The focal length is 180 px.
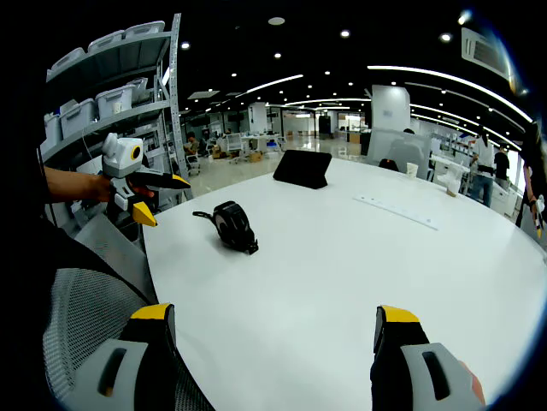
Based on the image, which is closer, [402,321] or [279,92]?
[402,321]

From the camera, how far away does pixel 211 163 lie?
4.178 meters

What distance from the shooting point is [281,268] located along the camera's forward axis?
301mm

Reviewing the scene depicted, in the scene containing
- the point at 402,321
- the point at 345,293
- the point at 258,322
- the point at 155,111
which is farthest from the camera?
the point at 155,111

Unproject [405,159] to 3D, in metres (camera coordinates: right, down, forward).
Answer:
(0.831, -0.372, 0.901)

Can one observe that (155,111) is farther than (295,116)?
No

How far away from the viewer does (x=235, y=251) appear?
34.8cm

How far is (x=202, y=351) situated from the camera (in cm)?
16.7

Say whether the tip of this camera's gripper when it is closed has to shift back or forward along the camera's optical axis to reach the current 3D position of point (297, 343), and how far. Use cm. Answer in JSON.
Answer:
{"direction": "forward", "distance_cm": 5.5}

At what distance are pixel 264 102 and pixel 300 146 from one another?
2013 millimetres

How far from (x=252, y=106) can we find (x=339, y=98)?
273.1 centimetres

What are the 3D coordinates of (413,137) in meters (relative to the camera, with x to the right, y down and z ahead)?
(0.875, -0.512, 0.823)

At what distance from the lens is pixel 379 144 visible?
102.6 cm

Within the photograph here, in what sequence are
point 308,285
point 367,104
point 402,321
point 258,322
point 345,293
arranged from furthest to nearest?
point 367,104 > point 308,285 > point 345,293 > point 258,322 > point 402,321

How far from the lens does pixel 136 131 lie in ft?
4.199

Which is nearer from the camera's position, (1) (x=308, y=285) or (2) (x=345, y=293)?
(2) (x=345, y=293)

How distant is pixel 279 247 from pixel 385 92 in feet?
18.596

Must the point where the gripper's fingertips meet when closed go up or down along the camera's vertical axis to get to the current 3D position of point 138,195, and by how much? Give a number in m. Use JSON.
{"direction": "up", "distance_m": 0.097}

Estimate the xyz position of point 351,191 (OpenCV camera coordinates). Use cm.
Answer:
(26.7, -9.3, 59.6)

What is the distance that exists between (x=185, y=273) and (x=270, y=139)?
4.867 metres

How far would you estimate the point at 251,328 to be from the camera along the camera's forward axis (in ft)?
0.664

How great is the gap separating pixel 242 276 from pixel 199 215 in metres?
0.286

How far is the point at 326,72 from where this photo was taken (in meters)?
3.315

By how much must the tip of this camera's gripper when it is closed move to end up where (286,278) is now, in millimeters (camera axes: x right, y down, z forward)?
(13, 36, 154)

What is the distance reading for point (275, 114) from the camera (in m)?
4.875

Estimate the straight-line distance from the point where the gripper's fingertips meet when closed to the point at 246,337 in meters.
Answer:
0.117

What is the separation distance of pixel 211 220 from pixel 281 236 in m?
0.200
